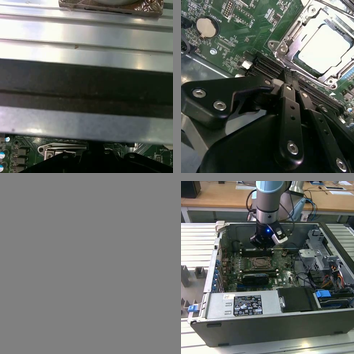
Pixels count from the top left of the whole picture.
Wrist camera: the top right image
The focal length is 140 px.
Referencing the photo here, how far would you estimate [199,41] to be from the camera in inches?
6.54

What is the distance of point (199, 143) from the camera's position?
6.7 cm

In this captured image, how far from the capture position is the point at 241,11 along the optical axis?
0.466 ft

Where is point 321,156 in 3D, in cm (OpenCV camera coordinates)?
(2.6, 3.4, 6.8)

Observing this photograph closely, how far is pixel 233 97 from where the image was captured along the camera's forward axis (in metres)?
0.08

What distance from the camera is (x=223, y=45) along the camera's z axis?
0.17 m

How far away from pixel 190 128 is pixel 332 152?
0.229 feet

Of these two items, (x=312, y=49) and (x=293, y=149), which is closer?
(x=293, y=149)

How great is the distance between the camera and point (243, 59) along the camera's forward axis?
172 millimetres

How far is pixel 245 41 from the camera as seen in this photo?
0.16 metres

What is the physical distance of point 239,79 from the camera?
0.10m

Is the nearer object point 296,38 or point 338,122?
point 338,122

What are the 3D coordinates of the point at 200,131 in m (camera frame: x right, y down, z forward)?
(-0.031, 0.021, 0.068)

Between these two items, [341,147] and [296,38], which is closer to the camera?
[341,147]

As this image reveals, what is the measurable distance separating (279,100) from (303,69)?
79mm

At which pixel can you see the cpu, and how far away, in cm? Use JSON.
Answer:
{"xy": [323, 47], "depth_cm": 14.3}

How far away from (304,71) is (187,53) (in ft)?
0.44

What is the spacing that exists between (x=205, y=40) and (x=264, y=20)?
7.0cm
